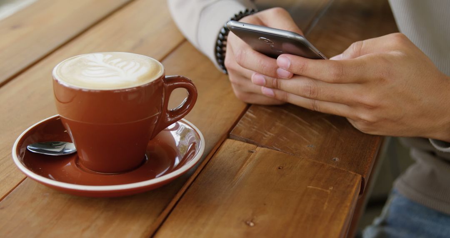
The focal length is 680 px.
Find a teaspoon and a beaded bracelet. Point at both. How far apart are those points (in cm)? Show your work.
Teaspoon: at (52, 148), depth ≈ 56.7 cm
Beaded bracelet: at (224, 36), depth ≈ 77.1 cm
Difference across the image ≈ 18.6 cm
Depth difference = 77.1 − 56.7 = 20.4 cm
Straight-line distance = √(difference across the image² + depth difference²) = √(18.6² + 20.4²) = 27.6 cm
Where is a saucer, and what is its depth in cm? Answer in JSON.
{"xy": [94, 183], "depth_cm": 53.7}
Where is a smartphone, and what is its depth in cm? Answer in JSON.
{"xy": [274, 40], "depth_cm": 60.2}
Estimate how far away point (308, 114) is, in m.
0.690
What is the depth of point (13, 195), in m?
0.538
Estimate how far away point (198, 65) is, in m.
0.779
